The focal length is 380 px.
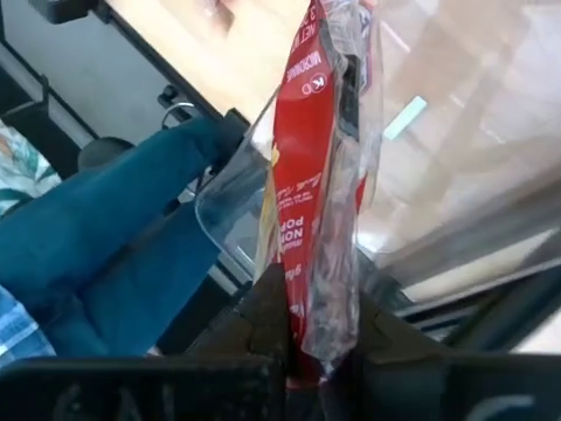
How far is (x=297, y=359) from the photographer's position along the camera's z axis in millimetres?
71

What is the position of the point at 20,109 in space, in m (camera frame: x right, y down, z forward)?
(-1.548, -0.603, 2.143)

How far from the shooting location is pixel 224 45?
1.060ft

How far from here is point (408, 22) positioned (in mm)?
242

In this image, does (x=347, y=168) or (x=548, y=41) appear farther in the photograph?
(x=548, y=41)

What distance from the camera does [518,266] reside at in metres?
0.290

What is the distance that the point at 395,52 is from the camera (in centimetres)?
25.6

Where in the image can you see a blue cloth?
(112, 263)

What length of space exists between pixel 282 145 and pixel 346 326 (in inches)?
1.91

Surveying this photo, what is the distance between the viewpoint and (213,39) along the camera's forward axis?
12.86 inches

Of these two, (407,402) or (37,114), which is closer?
(407,402)

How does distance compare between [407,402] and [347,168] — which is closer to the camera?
[407,402]

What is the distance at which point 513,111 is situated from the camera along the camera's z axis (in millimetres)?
241

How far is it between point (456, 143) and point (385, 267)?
139 mm

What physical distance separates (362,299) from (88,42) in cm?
202.2

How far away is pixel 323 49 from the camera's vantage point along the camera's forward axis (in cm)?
9.6

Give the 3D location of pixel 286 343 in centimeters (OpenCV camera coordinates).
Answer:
(0.1, 2.3, 6.6)

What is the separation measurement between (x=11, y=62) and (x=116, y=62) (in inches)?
40.22
